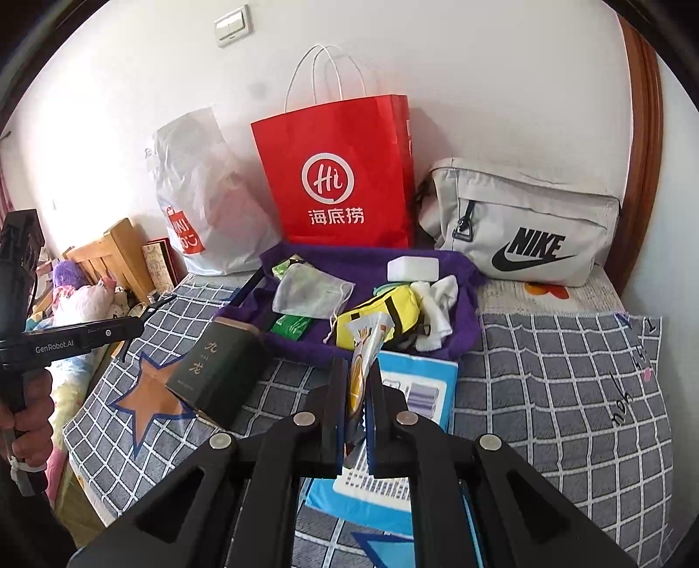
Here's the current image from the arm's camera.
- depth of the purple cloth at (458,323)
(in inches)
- From the lens, the purple cloth at (458,323) is about 11.6 in away.
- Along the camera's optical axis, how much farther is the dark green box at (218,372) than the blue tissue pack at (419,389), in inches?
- Taking the blue tissue pack at (419,389) as the reference, the dark green box at (218,372) is farther away by 1.6 in.
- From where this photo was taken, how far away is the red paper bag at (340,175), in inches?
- Along the camera's viewing axis, the red paper bag at (340,175) is 14.6 in out.
